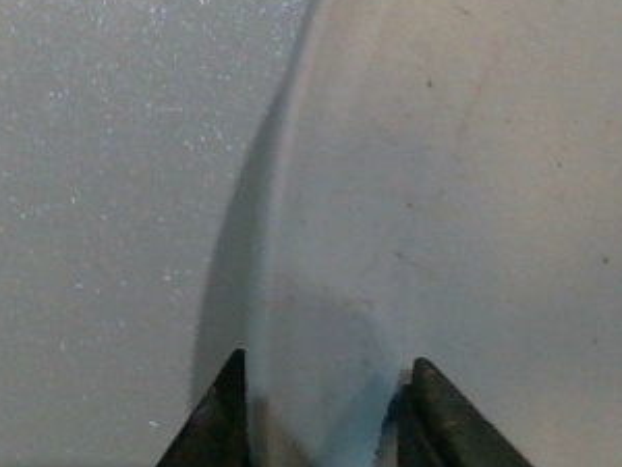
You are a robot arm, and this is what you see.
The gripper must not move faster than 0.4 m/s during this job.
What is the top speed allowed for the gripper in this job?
The gripper may move at up to 0.4 m/s.
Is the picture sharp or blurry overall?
Somewhat blurry
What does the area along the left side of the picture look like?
A grey, speckled surface
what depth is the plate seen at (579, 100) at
The camera is separated from the plate seen at (579, 100) by 11.2 cm.
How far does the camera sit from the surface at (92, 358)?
Relative to the camera, the surface at (92, 358) sits at a depth of 10.4 cm.
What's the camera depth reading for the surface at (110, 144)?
From the viewpoint of this photo, the surface at (110, 144) is 10.3 cm away.
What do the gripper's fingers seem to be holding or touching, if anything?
The dark fingers are at the edge of a pale, smooth object with a curved rim, but it isn't clear whether they are gripping it.
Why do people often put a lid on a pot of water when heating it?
A lid keeps the heat in, so the water boils sooner.
